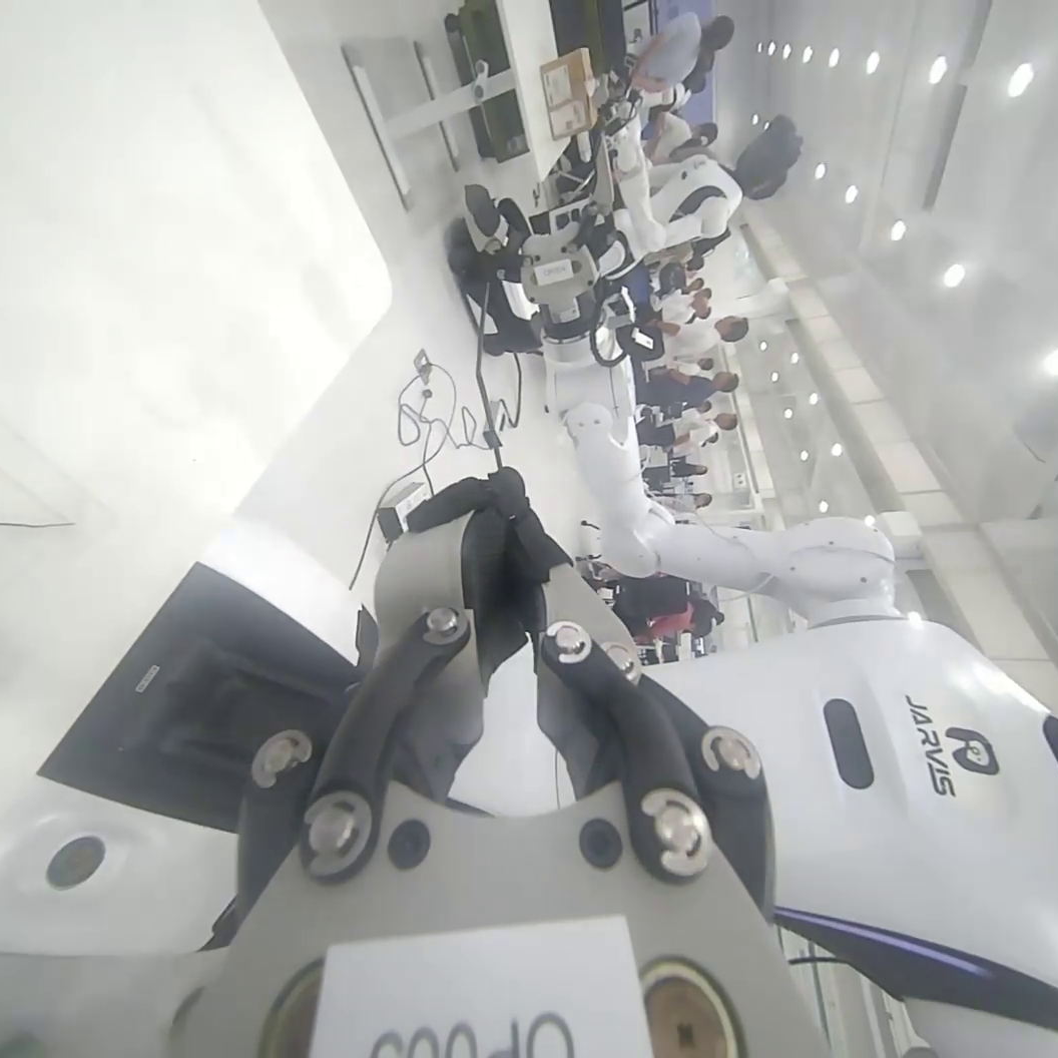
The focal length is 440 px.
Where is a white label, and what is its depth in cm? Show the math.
Pixel: (547, 990)
Edges: (323, 987), (639, 987)
Span in pixels = 639 − 323 = 316 px
True span ≈ 3.2 cm
Depth = focal length × true span / span in pixels = 440 × 3.2 / 316 = 4.5 cm
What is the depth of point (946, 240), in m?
4.416
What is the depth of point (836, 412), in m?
5.556
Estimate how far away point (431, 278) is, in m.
2.070
